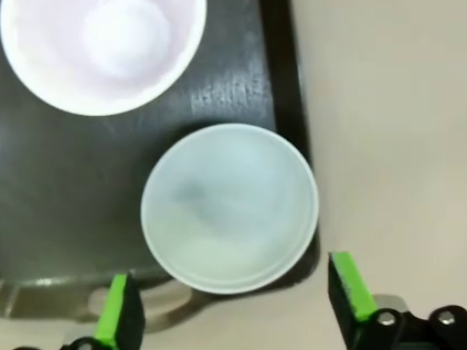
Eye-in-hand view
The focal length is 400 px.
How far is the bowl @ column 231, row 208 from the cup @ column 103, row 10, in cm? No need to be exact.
18 cm

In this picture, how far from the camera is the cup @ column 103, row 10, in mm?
275 mm

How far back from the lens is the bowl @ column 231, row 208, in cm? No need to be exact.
30 cm

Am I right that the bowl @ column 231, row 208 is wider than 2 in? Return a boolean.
true

